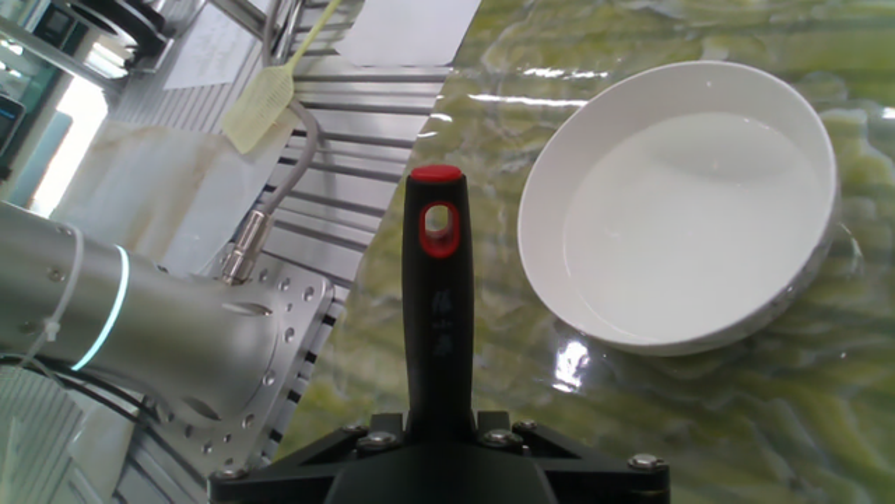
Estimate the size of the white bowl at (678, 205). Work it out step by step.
Real size: about 18.3 cm
Opposite edges: (520, 208), (835, 208)
Size in the image = 835 - 520 = 315 px
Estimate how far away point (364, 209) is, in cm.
66.6
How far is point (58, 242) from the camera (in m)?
0.525
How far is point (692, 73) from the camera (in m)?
0.396
